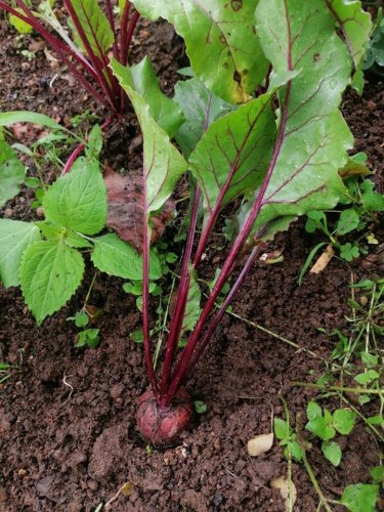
Looking at this photo, what's the depth of the green leaf @ (154,152)? Tell me briefly.
Answer:
28.7in from the camera.
Does the gap between the lens and the leaf with red veins @ (132,209) exceed 77in? True or false?
Answer:
false
Can you measure the green seedling @ (330,428) to the green leaf @ (154,152)? Answer in a sentence.
Answer:
It's about 11.2in.
If you measured straight from the red stem @ (227,266) to the leaf with red veins @ (132,209) with a ruler, what would you get? Answer in a sentence.
Answer:
My estimate is 6.0in.
Checking: how far is the red stem @ (227,266) from my camera right now? Tell me briefly.
Answer:
About 29.3in.
Ranking point (108,45) and the red beet root by distance from the camera, which comes out farther? Answer in a sentence.
Answer:
Point (108,45) sits farther back.
How far is the red beet root @ (164,418) away from point (366,409)? Tell me briefly.
Answer:
Around 7.2in.
How far from the camera would you say the green seedling @ (330,428) is? Tell me briefly.
Answer:
27.9in.
